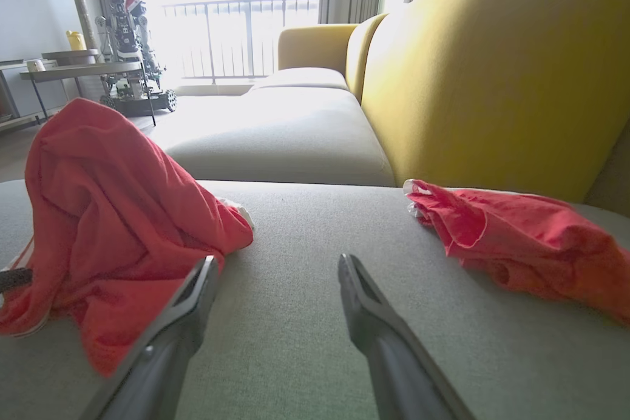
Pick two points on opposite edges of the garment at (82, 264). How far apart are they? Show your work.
Physical size ≈ 16.7 cm
Endpoints: (30, 331), (170, 156)
Apparent size = √((170 - 30)² + (331 - 156)²) = 224 px
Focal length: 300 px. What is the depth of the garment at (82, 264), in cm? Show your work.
Distance = focal length × physical size / apparent size = 300 × 16.7 / 224 = 22.4 cm
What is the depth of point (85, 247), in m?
0.201
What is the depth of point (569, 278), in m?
0.212
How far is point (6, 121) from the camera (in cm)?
209.5
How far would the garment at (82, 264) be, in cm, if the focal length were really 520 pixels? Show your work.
Distance = focal length × physical size / apparent size = 520 × 16.7 / 224 = 38.8 cm
